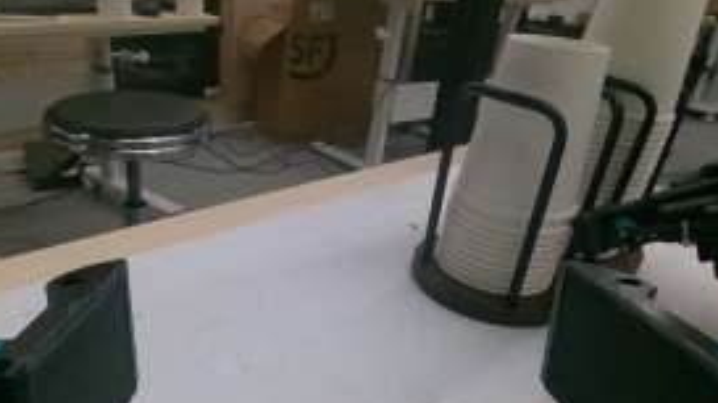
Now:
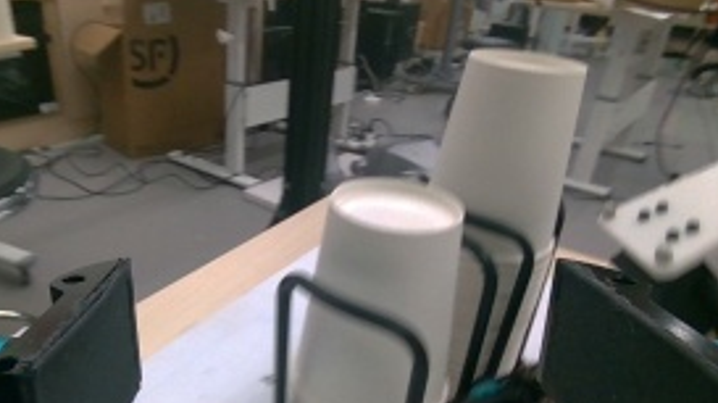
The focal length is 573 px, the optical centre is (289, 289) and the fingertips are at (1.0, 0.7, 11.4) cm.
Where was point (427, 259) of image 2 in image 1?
[579, 73]
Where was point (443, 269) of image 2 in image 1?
[591, 84]
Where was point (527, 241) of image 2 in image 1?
[652, 103]
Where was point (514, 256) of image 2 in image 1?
[639, 114]
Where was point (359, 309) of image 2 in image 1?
[520, 97]
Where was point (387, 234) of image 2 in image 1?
[549, 49]
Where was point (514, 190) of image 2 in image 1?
[648, 59]
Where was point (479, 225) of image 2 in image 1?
[616, 85]
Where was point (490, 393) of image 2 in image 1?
[615, 207]
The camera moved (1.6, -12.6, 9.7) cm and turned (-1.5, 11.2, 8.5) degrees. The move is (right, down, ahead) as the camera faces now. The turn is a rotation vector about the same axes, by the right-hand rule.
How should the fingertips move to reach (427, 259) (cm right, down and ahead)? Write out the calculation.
Match in image 1: (579, 73)
Lens distortion: small
Without the rotation = (579, 73) rotated by (1.5, -11.2, -8.5) degrees = (419, 41)
Parallax in y = 41 - 259 = -218 px
Pixels from centre = 41 - 289 = -248 px
Depth = (focal length * move down - pixels from centre * move ahead) / parallax = (573 * (-12.6) - (-248) * 9.7) / (-218) = (-7219.8 - (-2405.6)) / (-218) = -4814.2 / (-218) = 22.1 cm
Right of the camera = (x - centre x) * depth / focal length = (427 - 289) * 22.1 / 573 = 5.3 cm
Down from the camera = (y - centre y) * depth / focal length = (259 - 289) * 22.1 / 573 = -1.2 cm
From the fingertips = (right, down, depth) - fingertips = (5.3, -1.2, 22.1) - (1.0, 0.7, 11.4) = (4.3, -1.9, 10.7) cm
Between the fingers? no
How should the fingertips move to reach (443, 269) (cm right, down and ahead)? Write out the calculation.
Match in image 1: (591, 84)
Lens distortion: small
Without the rotation = (591, 84) rotated by (1.5, -11.2, -8.5) degrees = (431, 51)
Parallax in y = 51 - 269 = -218 px
Pixels from centre = 51 - 289 = -238 px
Depth = (focal length * move down - pixels from centre * move ahead) / parallax = (573 * (-12.6) - (-238) * 9.7) / (-218) = (-7219.8 - (-2308.6)) / (-218) = -4911.2 / (-218) = 22.5 cm
Right of the camera = (x - centre x) * depth / focal length = (443 - 289) * 22.5 / 573 = 6.0 cm
Down from the camera = (y - centre y) * depth / focal length = (269 - 289) * 22.5 / 573 = -0.8 cm
From the fingertips = (right, down, depth) - fingertips = (6.0, -0.8, 22.5) - (1.0, 0.7, 11.4) = (5.0, -1.5, 11.1) cm
Between the fingers? no
